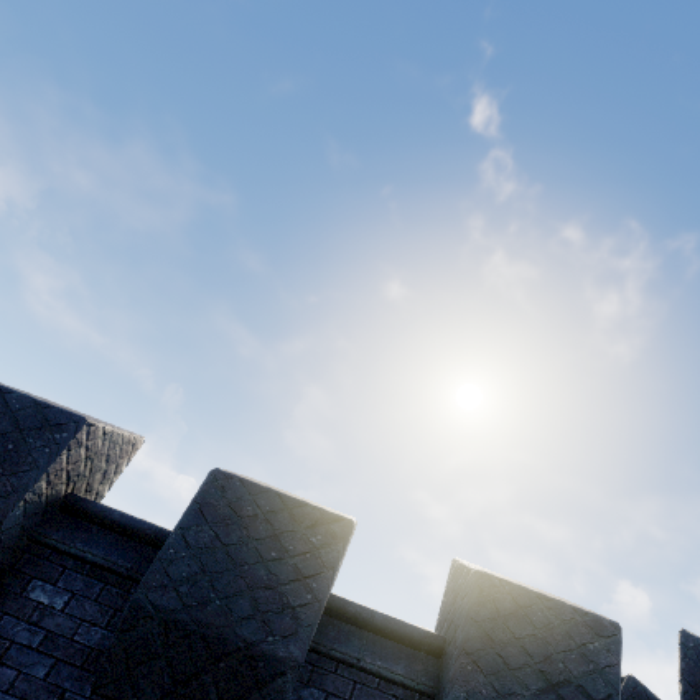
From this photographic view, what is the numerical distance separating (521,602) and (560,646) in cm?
45

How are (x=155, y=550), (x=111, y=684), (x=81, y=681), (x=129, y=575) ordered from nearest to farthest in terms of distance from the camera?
(x=111, y=684) → (x=81, y=681) → (x=129, y=575) → (x=155, y=550)

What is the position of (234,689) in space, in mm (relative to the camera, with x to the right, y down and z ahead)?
(-821, 2504, 3774)

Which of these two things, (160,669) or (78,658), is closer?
(160,669)

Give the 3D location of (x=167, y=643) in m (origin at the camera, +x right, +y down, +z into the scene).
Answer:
(-1.33, 2.20, 3.90)

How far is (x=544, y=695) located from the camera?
12.5 feet

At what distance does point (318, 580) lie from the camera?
4189 millimetres

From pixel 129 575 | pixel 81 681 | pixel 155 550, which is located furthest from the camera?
pixel 155 550

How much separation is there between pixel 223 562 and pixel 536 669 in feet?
8.68

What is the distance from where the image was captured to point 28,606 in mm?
4369

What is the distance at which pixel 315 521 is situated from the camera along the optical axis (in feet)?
14.8

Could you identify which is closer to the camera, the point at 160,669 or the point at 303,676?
the point at 160,669

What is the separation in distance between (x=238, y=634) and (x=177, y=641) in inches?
17.3

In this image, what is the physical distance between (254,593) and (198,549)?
23.0 inches

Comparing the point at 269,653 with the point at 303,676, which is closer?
the point at 269,653

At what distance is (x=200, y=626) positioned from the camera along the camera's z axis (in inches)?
155

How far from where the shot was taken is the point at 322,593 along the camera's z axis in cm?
413

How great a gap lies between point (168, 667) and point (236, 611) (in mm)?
577

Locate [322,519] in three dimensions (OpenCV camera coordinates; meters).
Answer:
(-0.22, 1.51, 4.52)

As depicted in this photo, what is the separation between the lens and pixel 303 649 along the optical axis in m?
3.87

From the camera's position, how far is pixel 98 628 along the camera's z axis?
4307mm

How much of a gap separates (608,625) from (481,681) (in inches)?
50.0

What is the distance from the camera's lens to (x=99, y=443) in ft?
17.2
